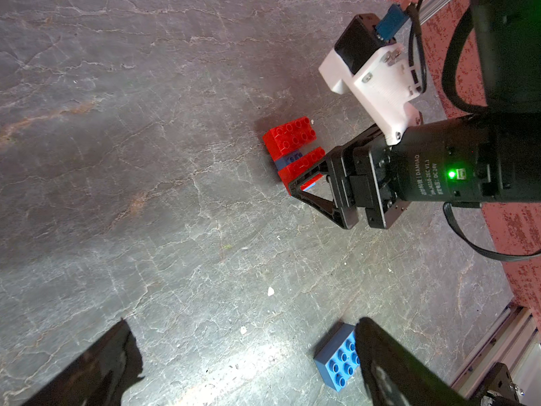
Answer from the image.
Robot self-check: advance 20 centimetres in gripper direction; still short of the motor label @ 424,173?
No.
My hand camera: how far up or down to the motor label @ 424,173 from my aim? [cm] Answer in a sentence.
The up/down offset of the motor label @ 424,173 from the tool axis, in the end effector's frame, is 2.8 centimetres up.
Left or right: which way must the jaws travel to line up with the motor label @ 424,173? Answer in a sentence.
For alignment with the motor label @ 424,173, the direction of travel is right.
